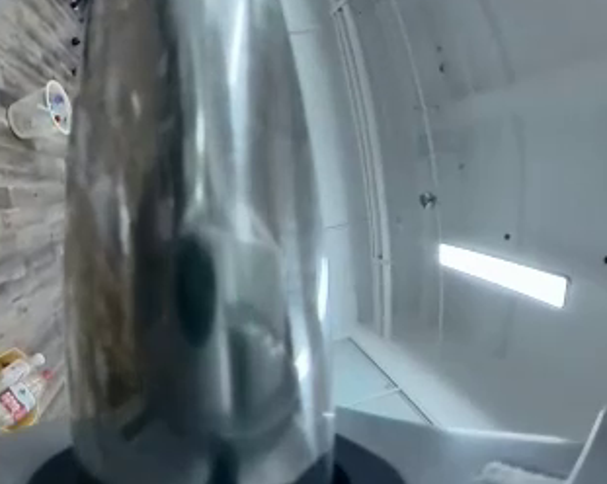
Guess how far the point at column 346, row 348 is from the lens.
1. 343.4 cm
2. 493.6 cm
1. 343.4 cm
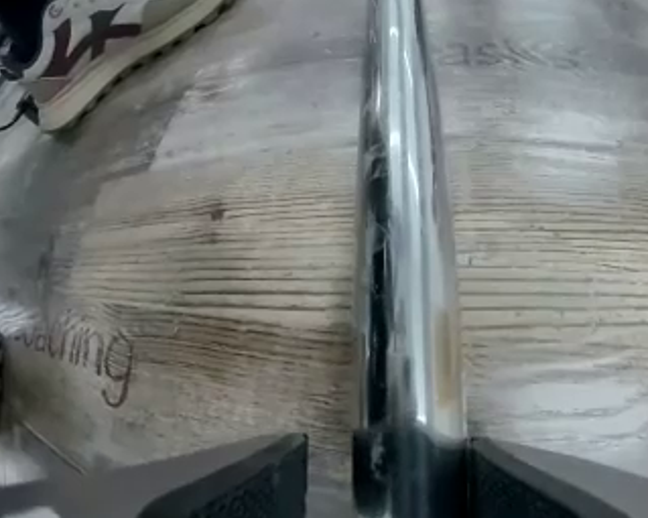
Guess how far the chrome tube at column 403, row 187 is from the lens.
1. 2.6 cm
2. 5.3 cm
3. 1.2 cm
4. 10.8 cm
4. 10.8 cm
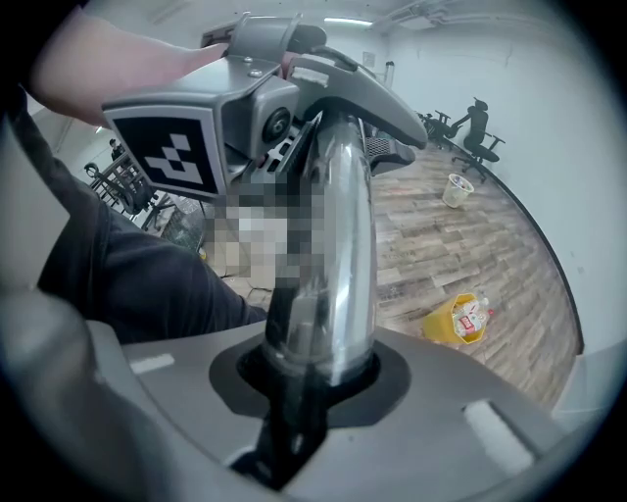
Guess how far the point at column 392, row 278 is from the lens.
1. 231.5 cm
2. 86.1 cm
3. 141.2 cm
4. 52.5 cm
2. 86.1 cm
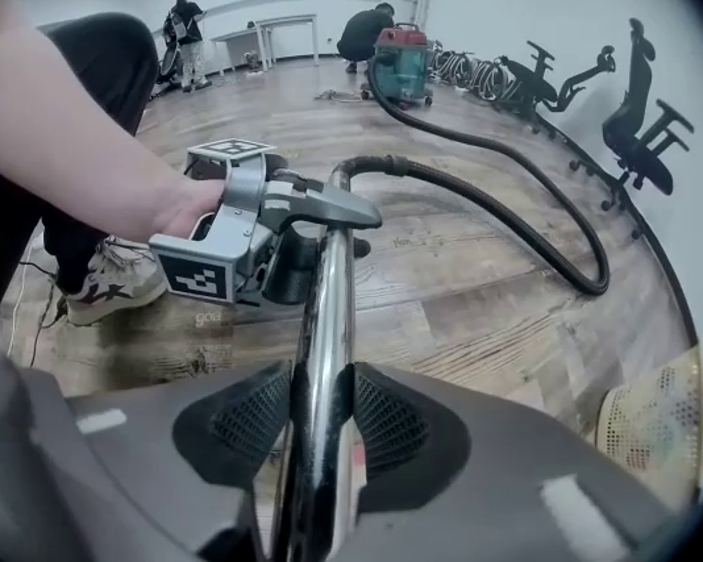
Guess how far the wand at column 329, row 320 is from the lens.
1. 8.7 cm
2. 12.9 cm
2. 12.9 cm
